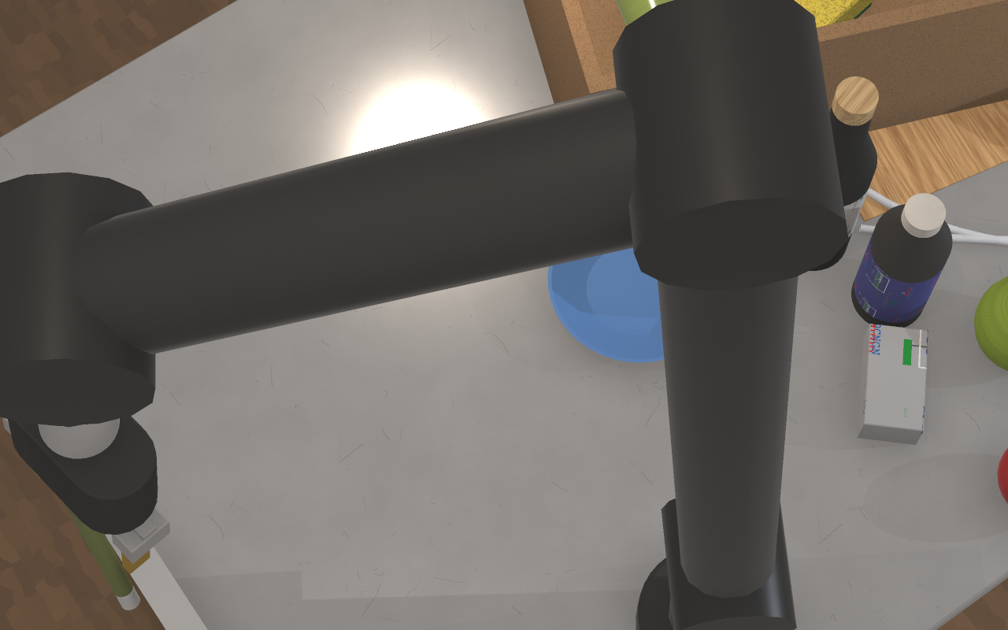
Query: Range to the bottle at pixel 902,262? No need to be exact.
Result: Around 146 centimetres.
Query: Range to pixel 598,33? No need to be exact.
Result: Around 166 centimetres.
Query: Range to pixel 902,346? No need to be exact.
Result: Around 152 centimetres.
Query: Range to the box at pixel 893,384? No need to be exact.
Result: Around 151 centimetres.
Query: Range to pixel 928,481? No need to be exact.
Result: Around 151 centimetres.
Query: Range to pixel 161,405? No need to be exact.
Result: Around 154 centimetres.
